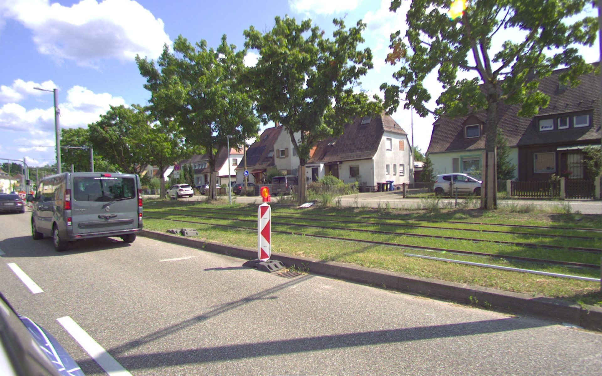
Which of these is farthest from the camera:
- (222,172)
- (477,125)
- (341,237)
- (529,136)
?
(222,172)

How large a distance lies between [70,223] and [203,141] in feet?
60.0

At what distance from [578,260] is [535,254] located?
64cm

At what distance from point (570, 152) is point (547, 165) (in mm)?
1445

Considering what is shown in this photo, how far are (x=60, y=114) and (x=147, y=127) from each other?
1008cm

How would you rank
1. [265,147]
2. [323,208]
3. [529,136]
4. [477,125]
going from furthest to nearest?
[265,147], [477,125], [529,136], [323,208]

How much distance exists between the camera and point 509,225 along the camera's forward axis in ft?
31.5

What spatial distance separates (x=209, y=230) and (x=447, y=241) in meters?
6.94

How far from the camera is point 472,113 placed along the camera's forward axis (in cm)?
1309

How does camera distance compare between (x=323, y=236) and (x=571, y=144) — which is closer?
(x=323, y=236)

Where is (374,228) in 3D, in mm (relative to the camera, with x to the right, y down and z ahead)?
(2515, 1307, 10096)

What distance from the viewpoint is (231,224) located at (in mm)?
12396

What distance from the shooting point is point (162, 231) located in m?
10.1

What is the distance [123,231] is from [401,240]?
6.92m

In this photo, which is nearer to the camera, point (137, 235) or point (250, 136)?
point (137, 235)

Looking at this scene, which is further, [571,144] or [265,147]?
[265,147]

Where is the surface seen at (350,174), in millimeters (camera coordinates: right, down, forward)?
(5629, -1320, 32824)

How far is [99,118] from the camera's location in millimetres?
37840

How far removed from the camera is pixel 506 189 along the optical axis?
12794 millimetres

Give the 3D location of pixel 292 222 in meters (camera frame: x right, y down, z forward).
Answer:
(-0.17, 1.37, 12.31)

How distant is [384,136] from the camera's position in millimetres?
32070

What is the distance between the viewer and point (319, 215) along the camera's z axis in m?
14.5

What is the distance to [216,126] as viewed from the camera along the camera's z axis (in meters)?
23.7
